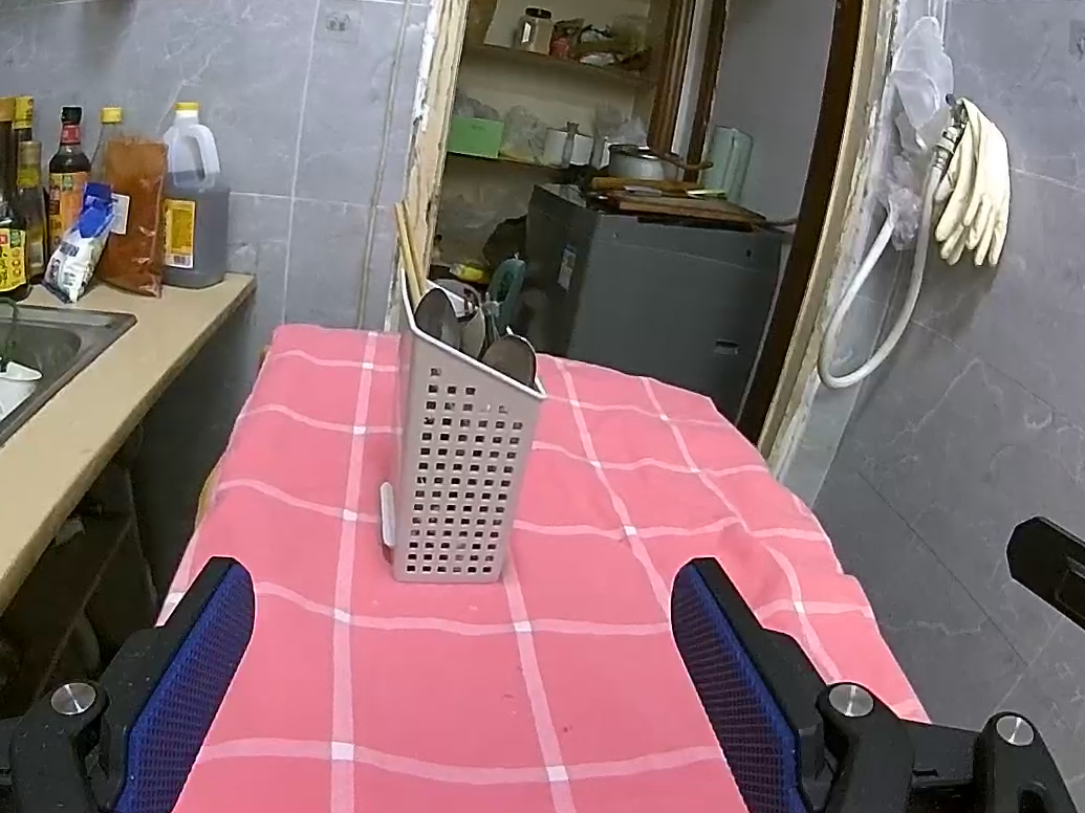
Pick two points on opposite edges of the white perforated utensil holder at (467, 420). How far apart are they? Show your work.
Real size: about 7.1 cm
Edge pixels: (400, 428), (533, 436)
Apparent size = sqrt((533 - 400)^2 + (436 - 428)^2) = 133 px
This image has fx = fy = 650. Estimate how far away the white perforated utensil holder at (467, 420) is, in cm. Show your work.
Distance from the camera = focal length * real size / apparent size = 650 * 7.1 / 133 = 34.7 cm
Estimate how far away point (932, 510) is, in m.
0.78
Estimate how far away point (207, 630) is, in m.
0.09
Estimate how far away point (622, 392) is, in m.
0.68
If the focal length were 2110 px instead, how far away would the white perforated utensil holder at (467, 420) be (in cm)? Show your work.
Distance from the camera = focal length * real size / apparent size = 2110 * 7.1 / 133 = 112.6 cm
